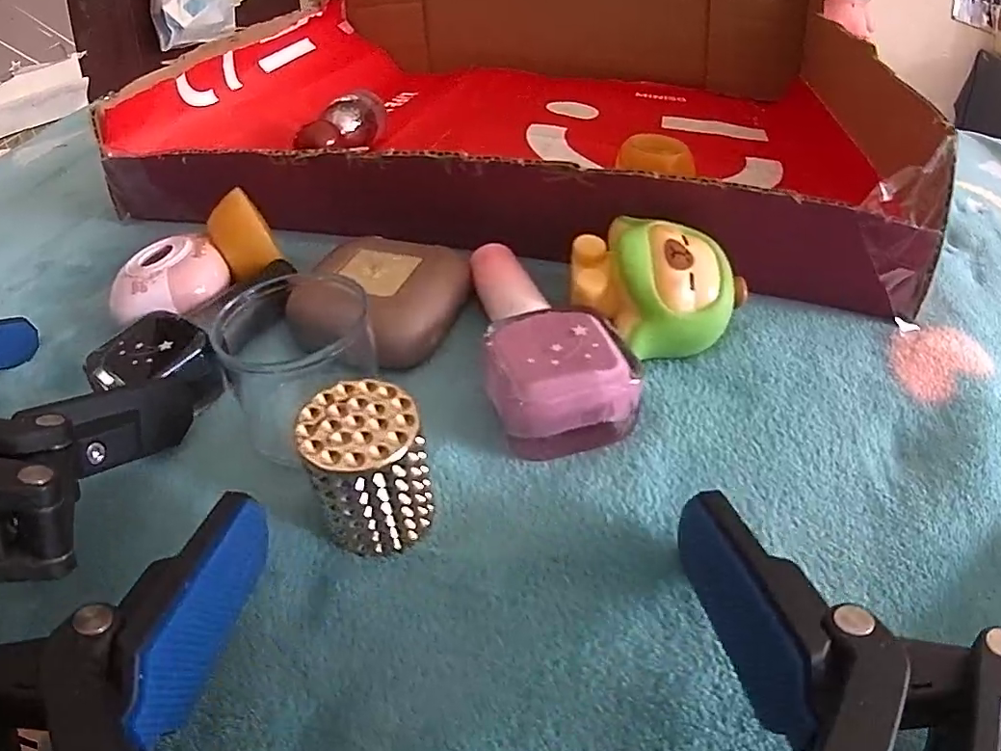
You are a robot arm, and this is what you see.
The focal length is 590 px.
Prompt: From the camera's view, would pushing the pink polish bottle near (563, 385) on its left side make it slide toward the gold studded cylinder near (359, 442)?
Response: No.

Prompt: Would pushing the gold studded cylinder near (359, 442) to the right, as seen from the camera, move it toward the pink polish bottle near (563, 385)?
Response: Yes.

